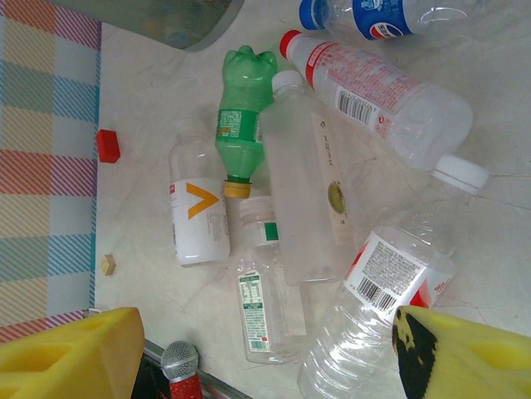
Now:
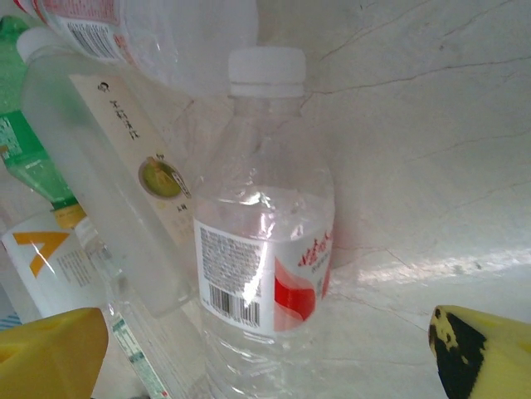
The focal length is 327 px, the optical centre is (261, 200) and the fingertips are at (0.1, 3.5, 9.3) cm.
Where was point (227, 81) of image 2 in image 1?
[433, 167]
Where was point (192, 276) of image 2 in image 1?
[337, 268]
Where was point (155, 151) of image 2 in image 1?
[337, 178]
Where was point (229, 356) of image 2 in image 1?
[350, 327]
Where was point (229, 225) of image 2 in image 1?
[405, 248]
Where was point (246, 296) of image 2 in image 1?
[391, 293]
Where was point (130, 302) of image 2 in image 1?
[269, 267]
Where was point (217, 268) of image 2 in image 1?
[378, 270]
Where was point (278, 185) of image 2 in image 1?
[447, 239]
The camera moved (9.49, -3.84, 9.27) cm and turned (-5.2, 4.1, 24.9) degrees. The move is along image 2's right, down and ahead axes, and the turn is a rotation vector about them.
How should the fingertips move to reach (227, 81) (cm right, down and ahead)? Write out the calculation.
Same point in image 1: (433, 167)
Lens distortion: small
Without the rotation = (433, 167) rotated by (5.2, -4.1, -24.9) degrees = (373, 75)
Shift in x = 373 - 227 = 146 px
Pixels from centre = 373 - 261 = 112 px
Depth = (focal length * move right - pixels from centre * move ahead) / shift = (327 * 9.49 - 112 * 9.27) / 146 = (3103.23 - 1038.24) / 146 = 2064.99 / 146 = 14.1 cm
Right of the camera = (x - centre x) * depth / focal length = (227 - 261) * 14.1 / 327 = -1.5 cm
Down from the camera = (y - centre y) * depth / focal length = (81 - 200) * 14.1 / 327 = -5.1 cm
From the fingertips = (right, down, depth) - fingertips = (-1.5, -5.1, 14.1) - (0.1, 3.5, 9.3) = (-1.6, -8.6, 4.8) cm
Between the fingers? no
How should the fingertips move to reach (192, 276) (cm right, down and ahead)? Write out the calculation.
Same point in image 1: (337, 268)
Lens distortion: small
Without the rotation = (337, 268) rotated by (5.2, -4.1, -24.9) degrees = (327, 205)
Shift in x = 327 - 192 = 135 px
Pixels from centre = 327 - 261 = 66 px
Depth = (focal length * move right - pixels from centre * move ahead) / shift = (327 * 9.49 - 66 * 9.27) / 135 = (3103.23 - 611.82) / 135 = 2491.41 / 135 = 18.5 cm
Right of the camera = (x - centre x) * depth / focal length = (192 - 261) * 18.5 / 327 = -3.9 cm
Down from the camera = (y - centre y) * depth / focal length = (276 - 200) * 18.5 / 327 = 4.3 cm
From the fingertips = (right, down, depth) - fingertips = (-3.9, 4.3, 18.5) - (0.1, 3.5, 9.3) = (-4.0, 0.8, 9.2) cm
Between the fingers? no
